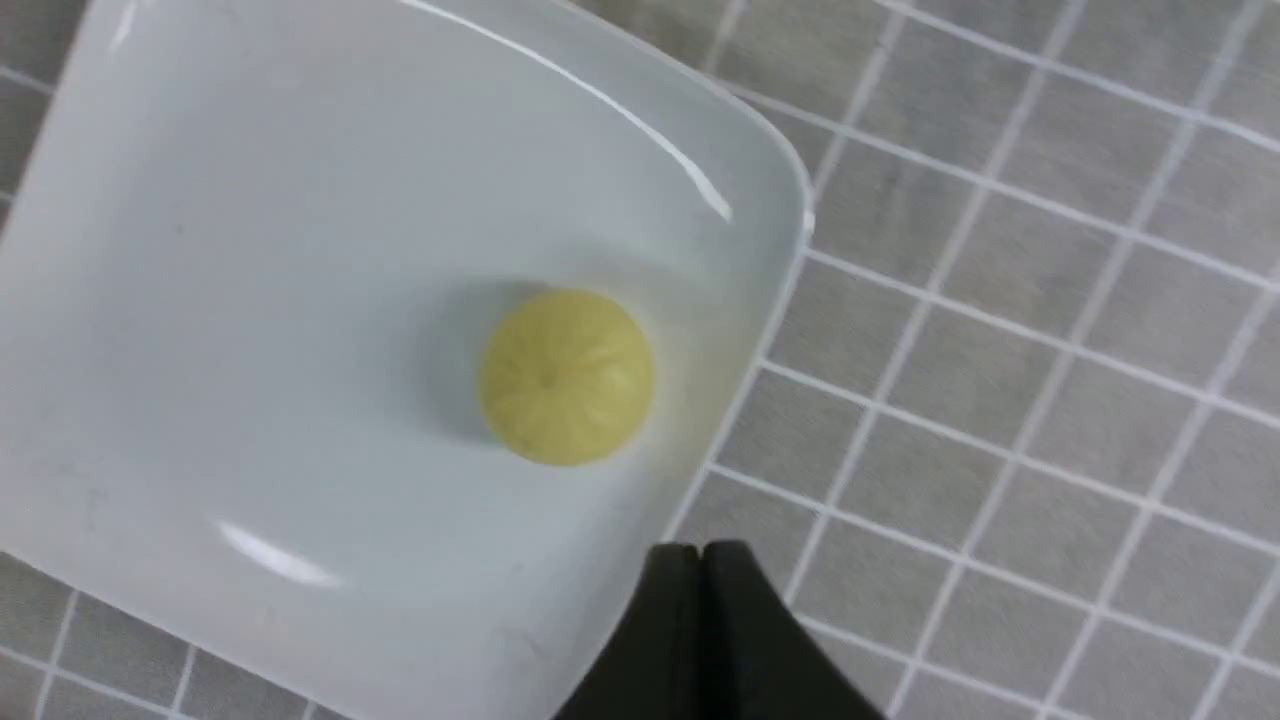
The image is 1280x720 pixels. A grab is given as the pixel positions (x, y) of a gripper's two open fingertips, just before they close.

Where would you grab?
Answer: [[496, 284], [649, 462]]

